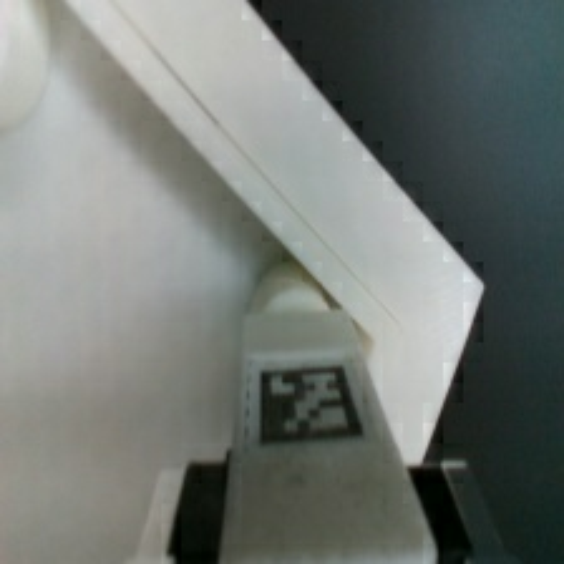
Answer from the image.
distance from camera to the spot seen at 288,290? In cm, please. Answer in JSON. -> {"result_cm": 13.2}
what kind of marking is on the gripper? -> a black and white square fiducial tag
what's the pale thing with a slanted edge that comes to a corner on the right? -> it looks like the raised rim of a white tray or shallow box.
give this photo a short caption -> gripper reaching into a white tray's corner
